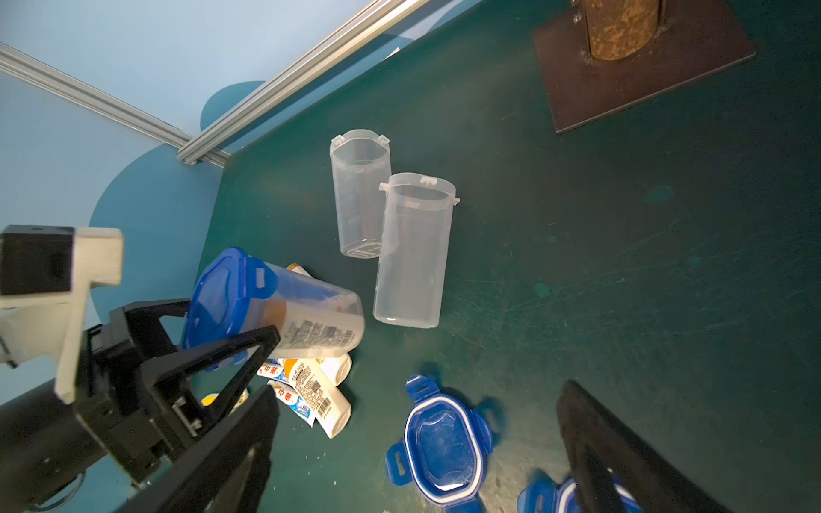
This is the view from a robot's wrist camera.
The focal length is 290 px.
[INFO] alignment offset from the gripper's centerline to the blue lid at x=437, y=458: 24 mm right, 213 mm down.
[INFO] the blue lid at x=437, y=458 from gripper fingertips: 236 mm.
